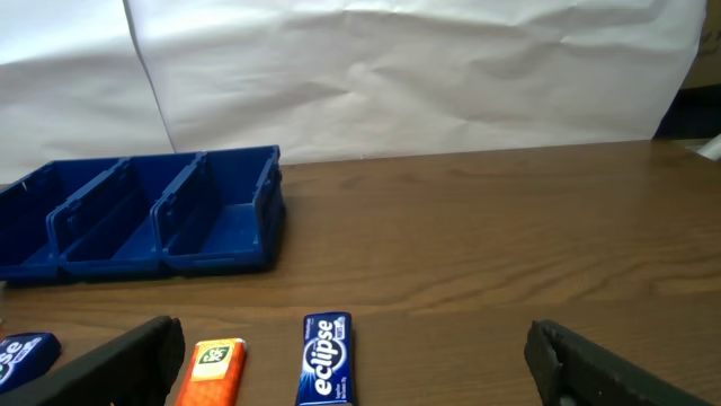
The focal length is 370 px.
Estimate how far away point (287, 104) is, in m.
0.567
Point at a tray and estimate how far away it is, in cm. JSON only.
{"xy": [158, 220], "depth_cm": 35.1}
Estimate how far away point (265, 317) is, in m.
0.330
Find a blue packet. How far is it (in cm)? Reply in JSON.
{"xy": [325, 360], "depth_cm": 26.1}
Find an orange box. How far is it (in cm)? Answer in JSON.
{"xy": [211, 372], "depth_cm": 26.5}
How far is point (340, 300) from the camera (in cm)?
34.3
